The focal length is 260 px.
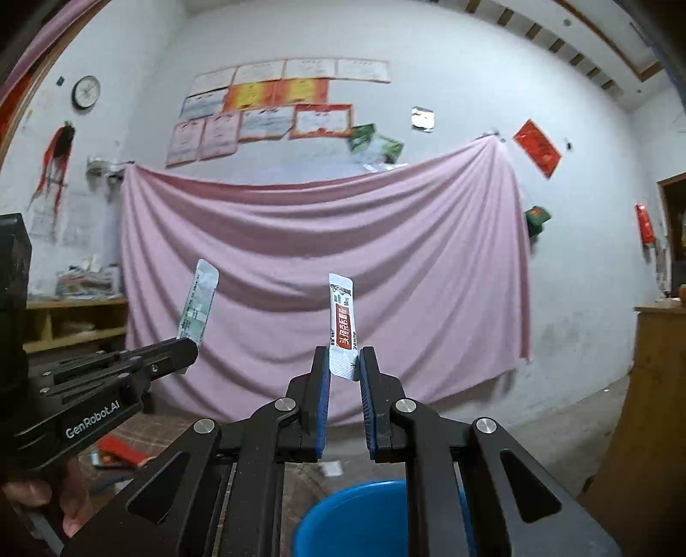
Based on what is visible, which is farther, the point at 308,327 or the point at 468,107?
the point at 468,107

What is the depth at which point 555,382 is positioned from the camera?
3.462ft

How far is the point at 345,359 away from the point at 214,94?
159.3 centimetres

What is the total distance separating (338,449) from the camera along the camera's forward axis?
1024mm

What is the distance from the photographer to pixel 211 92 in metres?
1.044

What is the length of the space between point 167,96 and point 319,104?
0.991 metres

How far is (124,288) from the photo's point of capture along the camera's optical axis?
87.7 centimetres

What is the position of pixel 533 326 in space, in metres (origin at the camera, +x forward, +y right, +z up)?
(1.060, 0.975, -0.207)

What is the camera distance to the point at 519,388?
1.050 m

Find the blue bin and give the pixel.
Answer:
(355, 518)

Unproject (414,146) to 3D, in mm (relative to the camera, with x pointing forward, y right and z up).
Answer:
(1068, 345, 645)

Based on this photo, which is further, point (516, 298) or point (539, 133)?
point (539, 133)

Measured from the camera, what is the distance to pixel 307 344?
38.18 inches

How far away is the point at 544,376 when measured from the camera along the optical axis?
1055 millimetres

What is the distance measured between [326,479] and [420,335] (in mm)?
742

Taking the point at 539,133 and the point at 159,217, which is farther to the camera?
the point at 539,133

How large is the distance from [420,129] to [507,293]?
863mm

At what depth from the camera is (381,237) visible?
3.323 ft
